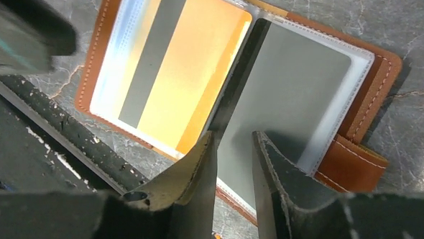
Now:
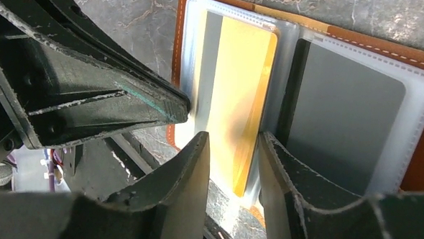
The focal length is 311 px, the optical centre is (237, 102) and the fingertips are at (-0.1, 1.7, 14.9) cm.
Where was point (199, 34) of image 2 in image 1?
out of view
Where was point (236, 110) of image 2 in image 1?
[192, 78]
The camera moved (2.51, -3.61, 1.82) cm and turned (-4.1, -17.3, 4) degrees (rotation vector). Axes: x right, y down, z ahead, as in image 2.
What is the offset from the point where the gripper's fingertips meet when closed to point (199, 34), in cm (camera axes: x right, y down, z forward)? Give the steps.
Match in image 1: out of view, so can't triangulate
Depth ~ 16.6 cm
Right of the camera = (x - centre x) * depth / focal length = (199 - 237) * 16.6 / 311 = -2.0 cm
Down from the camera = (y - centre y) * depth / focal length = (34 - 102) * 16.6 / 311 = -3.6 cm
Offset = (right, down, depth) - fingertips = (-2.0, -3.6, 16.6) - (-0.1, 1.7, 14.9) = (-1.9, -5.3, 1.7) cm
Is that point where the fingertips would close? no
